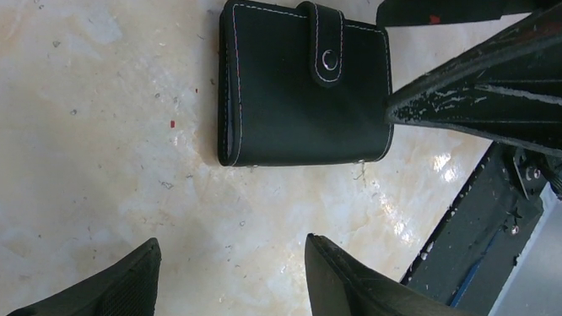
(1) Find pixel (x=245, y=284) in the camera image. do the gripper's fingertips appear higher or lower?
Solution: higher
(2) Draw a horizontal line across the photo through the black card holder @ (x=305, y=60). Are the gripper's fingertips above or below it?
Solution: below
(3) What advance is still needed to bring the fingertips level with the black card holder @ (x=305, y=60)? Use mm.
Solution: 84
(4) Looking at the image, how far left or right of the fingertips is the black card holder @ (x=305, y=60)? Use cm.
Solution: 3.2 to the right
